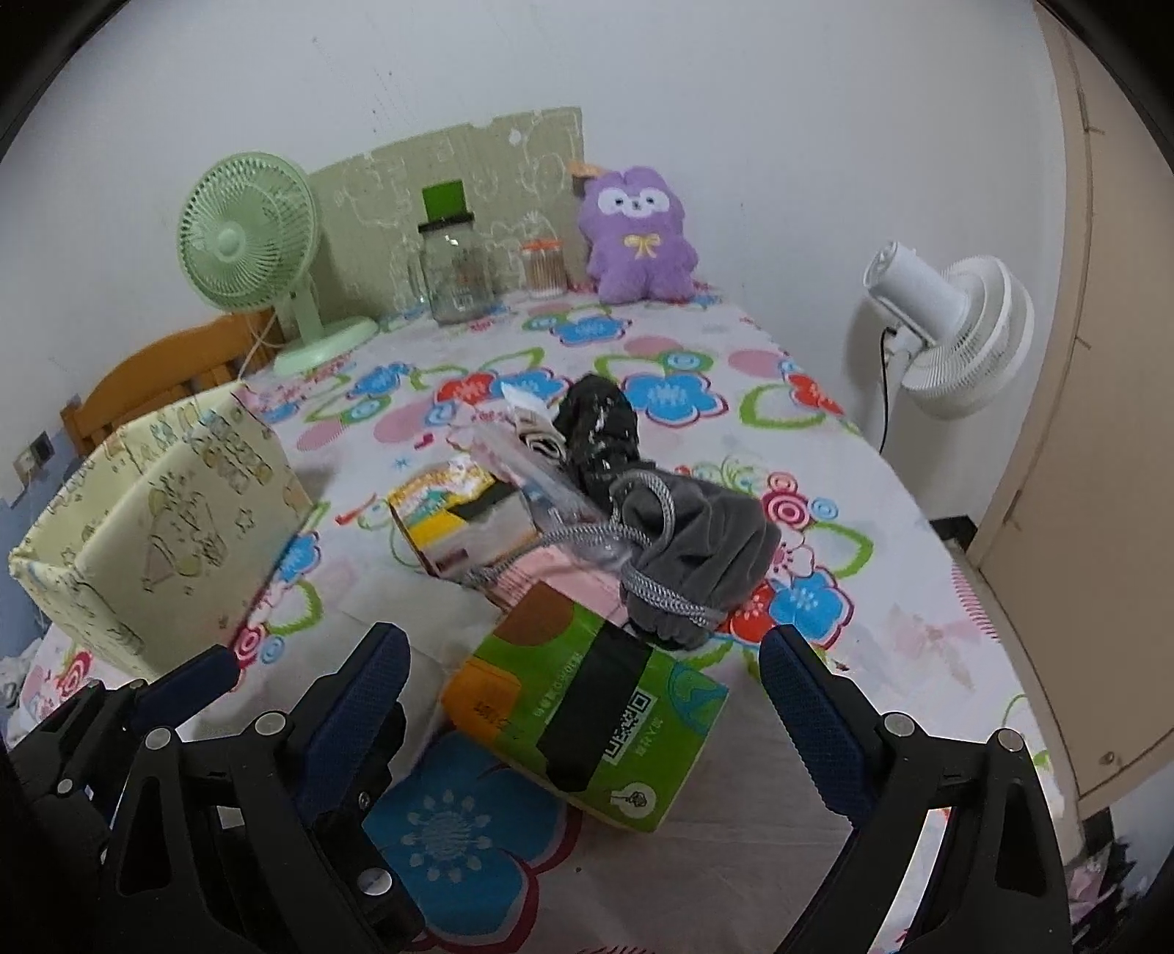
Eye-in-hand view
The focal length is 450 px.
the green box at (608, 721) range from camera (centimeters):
11.6
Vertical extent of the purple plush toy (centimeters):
15.0
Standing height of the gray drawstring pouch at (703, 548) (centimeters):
6.2
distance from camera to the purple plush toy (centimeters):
47.5
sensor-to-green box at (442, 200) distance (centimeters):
43.8
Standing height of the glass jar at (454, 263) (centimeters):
12.5
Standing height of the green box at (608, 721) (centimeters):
3.9
